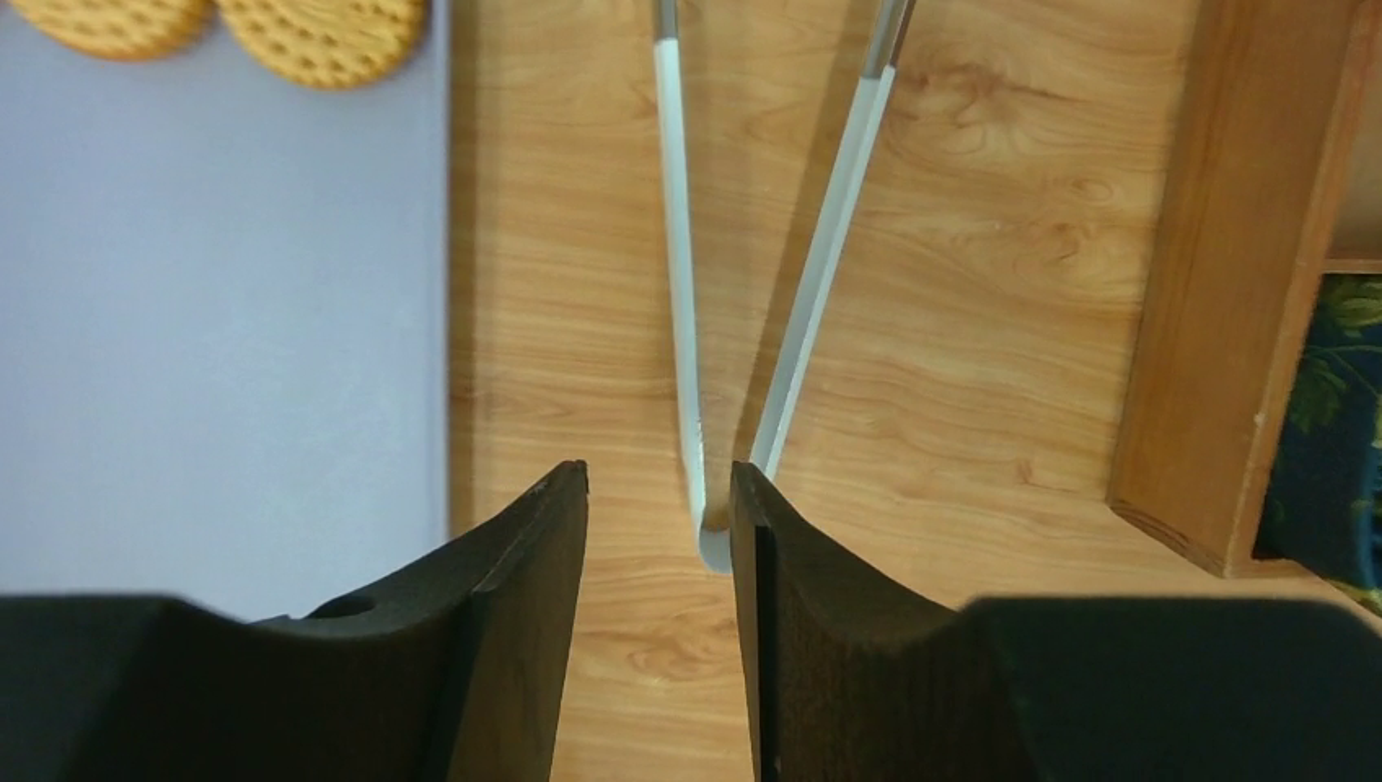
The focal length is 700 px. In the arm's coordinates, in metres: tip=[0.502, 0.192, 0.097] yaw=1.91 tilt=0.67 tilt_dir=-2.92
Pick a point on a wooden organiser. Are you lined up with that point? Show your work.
Wooden organiser: at (1273, 178)
Spot straight below the gripper: (645, 406)
Error right in the image ≈ 0.163 m
Error up in the image ≈ 0.065 m
Image right, in the arm's axes = (cos(yaw), sin(yaw)) = (cos(1.91), sin(1.91)) = (-0.333, 0.943)
Image up, in the arm's axes = (-sin(yaw), cos(yaw)) = (-0.943, -0.333)
Move = error right × image right + error up × image up = 0.163 × (-0.333, 0.943) + 0.065 × (-0.943, -0.333) = (-0.116, 0.132) m
Goal = tip + move = (0.502, 0.192) + (-0.116, 0.132) = (0.386, 0.324) m
Distance to move = √((-0.116)² + 0.132²) = 0.176 m
Lined up (within 0.02 m)? 0.176 ≥ 0.02, so no
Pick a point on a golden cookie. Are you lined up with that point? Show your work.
Golden cookie: at (333, 44)
Spot straight below the gripper: (645, 406)
Error right in the image ≈ -0.077 m
Error up in the image ≈ 0.097 m
Image right, in the arm's axes = (cos(yaw), sin(yaw)) = (cos(1.91), sin(1.91)) = (-0.333, 0.943)
Image up, in the arm's axes = (-sin(yaw), cos(yaw)) = (-0.943, -0.333)
Move = error right × image right + error up × image up = -0.077 × (-0.333, 0.943) + 0.097 × (-0.943, -0.333) = (-0.066, -0.105) m
Goal = tip + move = (0.502, 0.192) + (-0.066, -0.105) = (0.436, 0.087) m
Distance to move = √((-0.066)² + (-0.105)²) = 0.124 m
Lined up (within 0.02 m)? 0.124 ≥ 0.02, so no
